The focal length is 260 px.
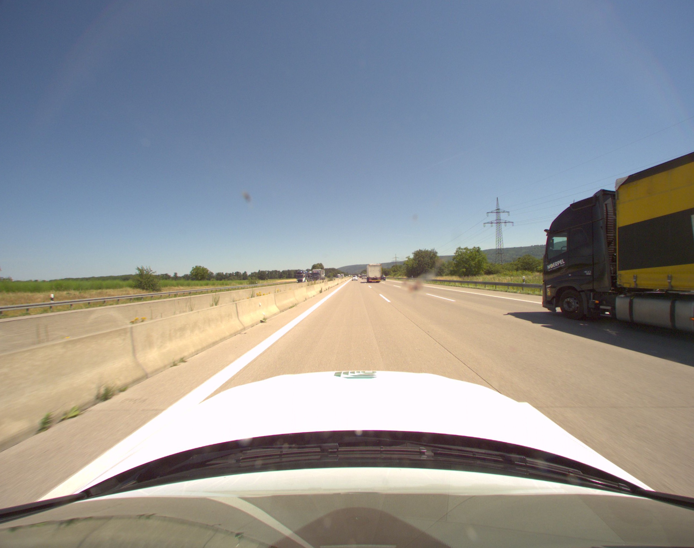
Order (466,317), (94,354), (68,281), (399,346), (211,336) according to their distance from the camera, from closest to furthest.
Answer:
(94,354)
(399,346)
(211,336)
(466,317)
(68,281)

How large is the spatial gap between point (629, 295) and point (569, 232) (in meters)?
2.61

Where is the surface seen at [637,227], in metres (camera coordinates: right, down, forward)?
(7.44, -1.16, 6.77)

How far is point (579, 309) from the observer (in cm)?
857

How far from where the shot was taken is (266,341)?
243 inches

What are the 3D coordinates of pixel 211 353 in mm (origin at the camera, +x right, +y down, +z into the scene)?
(-2795, 1589, 5156)

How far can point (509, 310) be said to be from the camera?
1070 centimetres

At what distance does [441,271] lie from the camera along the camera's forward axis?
7837 centimetres

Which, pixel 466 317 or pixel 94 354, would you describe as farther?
pixel 466 317

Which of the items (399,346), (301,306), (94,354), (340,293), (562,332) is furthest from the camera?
(340,293)

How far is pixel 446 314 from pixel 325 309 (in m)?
5.18

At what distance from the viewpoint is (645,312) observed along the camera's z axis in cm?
627

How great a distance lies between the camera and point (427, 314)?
10141mm

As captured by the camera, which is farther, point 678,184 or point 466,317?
point 466,317

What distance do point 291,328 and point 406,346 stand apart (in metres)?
3.58

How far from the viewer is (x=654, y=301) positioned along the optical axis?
6.13 metres

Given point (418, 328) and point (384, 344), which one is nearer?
point (384, 344)

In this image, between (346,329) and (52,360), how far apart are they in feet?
18.0

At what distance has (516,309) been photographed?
10.9m

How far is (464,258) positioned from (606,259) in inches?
2260

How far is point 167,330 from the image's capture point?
4.75 meters

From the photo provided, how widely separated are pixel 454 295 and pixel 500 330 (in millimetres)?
12688

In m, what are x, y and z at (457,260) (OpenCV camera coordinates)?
(25.31, -2.83, 62.45)
